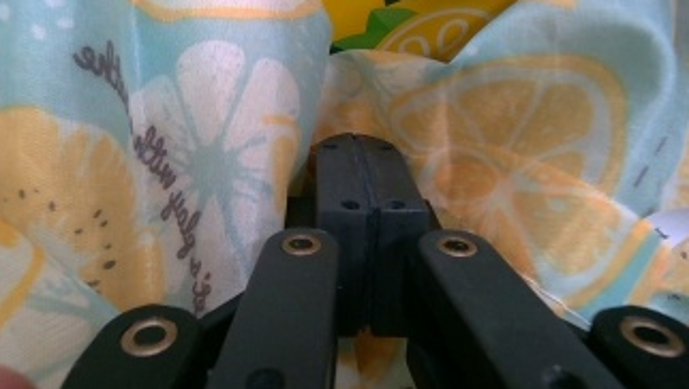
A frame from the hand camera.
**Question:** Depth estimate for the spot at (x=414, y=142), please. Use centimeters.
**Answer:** about 11.6 cm

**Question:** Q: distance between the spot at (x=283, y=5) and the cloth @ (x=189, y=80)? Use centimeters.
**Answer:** about 2.4 cm

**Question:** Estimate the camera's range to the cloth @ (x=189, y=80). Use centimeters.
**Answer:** about 8.8 cm

